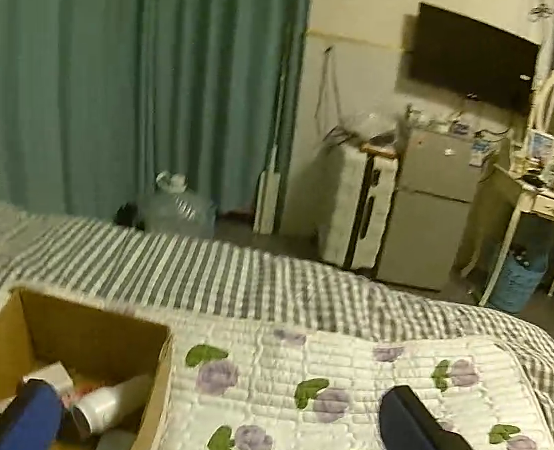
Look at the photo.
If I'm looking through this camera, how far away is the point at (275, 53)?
approx. 2.13 meters
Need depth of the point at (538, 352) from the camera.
approx. 0.56 meters
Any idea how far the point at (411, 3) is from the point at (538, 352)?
approx. 1.92 meters
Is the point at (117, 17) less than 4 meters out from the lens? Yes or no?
yes
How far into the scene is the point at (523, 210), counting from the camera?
approx. 1.74 meters
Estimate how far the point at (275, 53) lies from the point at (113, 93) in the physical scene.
approx. 0.89 meters
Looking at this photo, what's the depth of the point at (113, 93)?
approx. 1.94 meters
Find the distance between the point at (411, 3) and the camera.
approx. 1.88 meters
